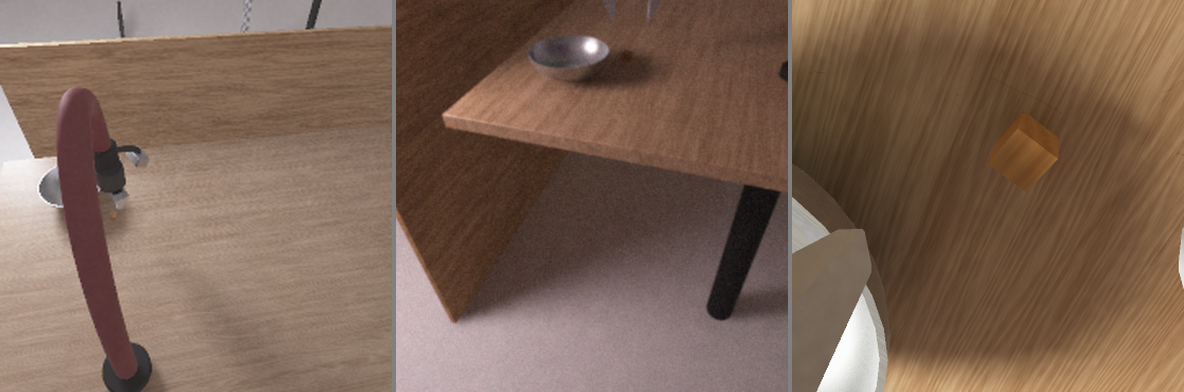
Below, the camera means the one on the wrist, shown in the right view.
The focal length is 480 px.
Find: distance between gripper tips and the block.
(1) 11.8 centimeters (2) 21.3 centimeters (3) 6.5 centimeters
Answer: 3
